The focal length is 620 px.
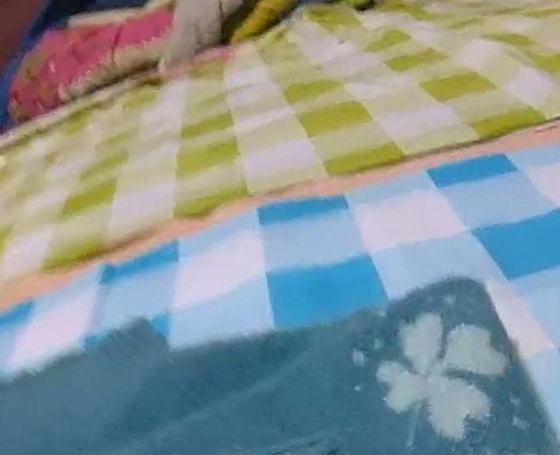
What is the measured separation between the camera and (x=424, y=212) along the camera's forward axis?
354mm

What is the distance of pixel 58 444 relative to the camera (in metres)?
0.237

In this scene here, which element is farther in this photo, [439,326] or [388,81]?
[388,81]

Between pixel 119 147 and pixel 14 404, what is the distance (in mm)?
428

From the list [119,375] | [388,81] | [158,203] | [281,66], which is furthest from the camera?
[281,66]

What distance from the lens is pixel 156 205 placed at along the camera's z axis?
472mm

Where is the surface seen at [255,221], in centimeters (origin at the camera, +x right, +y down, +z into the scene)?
(-1.5, -0.4, 39.5)

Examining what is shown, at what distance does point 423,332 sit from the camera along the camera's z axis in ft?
0.669

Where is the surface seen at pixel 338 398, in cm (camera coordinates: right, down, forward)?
(1.9, 5.5, 19.7)

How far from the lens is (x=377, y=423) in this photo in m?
0.182

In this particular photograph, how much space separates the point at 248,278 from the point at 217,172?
173 mm

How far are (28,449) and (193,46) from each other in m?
1.315

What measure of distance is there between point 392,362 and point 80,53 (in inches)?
60.29

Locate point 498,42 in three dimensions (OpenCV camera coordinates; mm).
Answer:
(210, -194, 586)

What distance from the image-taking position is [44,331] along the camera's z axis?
0.364m

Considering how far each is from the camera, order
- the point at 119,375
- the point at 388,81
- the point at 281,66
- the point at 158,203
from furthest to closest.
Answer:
the point at 281,66, the point at 388,81, the point at 158,203, the point at 119,375

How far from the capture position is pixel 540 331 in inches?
9.35

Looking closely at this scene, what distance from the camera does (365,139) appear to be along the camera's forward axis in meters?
0.470

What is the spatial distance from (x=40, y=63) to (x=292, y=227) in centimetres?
146.2

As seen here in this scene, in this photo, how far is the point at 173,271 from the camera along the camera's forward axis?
14.64 inches

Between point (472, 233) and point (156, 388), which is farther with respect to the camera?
point (472, 233)

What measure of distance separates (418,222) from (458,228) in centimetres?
2.4

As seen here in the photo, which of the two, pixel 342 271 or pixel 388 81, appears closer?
pixel 342 271
